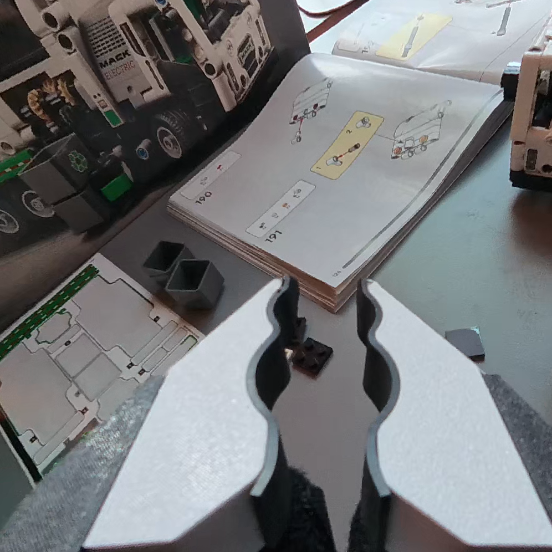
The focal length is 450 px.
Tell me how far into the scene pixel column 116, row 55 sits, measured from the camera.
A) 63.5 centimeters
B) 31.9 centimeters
B
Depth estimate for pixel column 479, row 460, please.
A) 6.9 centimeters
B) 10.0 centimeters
A
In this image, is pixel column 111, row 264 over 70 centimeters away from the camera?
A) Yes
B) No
B
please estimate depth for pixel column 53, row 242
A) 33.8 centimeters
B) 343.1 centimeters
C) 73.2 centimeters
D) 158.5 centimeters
A
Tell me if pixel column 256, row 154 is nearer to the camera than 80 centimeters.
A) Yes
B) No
A
